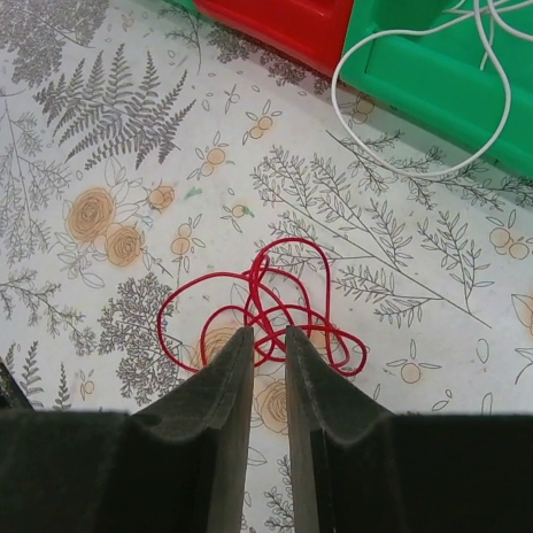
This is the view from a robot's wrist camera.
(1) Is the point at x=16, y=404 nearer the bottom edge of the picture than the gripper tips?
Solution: Yes.
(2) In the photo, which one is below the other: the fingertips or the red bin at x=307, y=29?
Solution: The fingertips.
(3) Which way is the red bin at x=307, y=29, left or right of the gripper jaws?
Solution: right
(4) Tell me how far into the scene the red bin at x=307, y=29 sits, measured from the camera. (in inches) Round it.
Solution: Roughly 9 inches.
